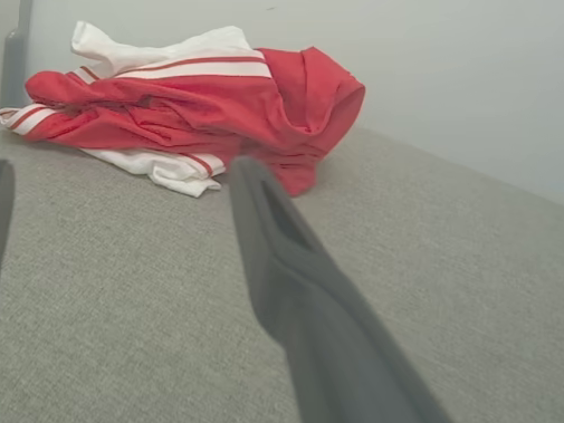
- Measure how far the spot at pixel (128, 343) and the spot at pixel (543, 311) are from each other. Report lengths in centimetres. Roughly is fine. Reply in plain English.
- Measured point to point, the spot at pixel (128, 343) and the spot at pixel (543, 311) are 25 cm apart.
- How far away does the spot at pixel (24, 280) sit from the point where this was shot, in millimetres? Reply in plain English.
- Measured from the camera, the spot at pixel (24, 280) is 271 mm away.
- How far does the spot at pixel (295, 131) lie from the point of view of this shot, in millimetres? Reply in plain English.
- The depth of the spot at pixel (295, 131) is 359 mm.
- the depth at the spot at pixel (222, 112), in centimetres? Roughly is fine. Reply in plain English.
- The spot at pixel (222, 112) appears at a camera distance of 35 cm.
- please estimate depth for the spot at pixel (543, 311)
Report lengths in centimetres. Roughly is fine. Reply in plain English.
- The spot at pixel (543, 311) lies at roughly 37 cm from the camera.
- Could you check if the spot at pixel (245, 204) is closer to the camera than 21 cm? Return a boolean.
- True
